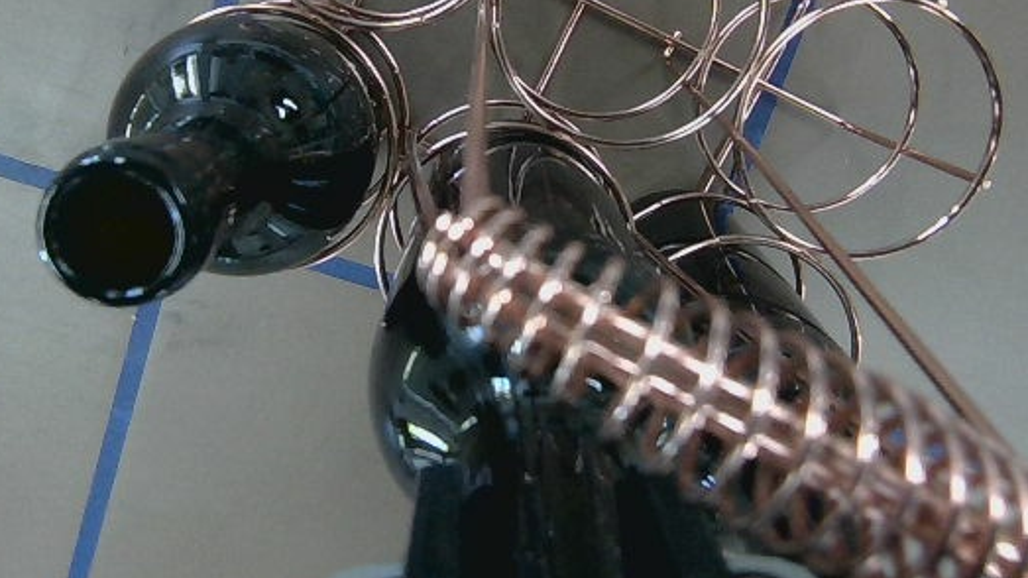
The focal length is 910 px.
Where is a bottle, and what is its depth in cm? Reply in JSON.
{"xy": [234, 164], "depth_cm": 18.6}
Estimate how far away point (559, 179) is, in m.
0.240
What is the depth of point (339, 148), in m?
0.240
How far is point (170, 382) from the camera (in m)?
0.433
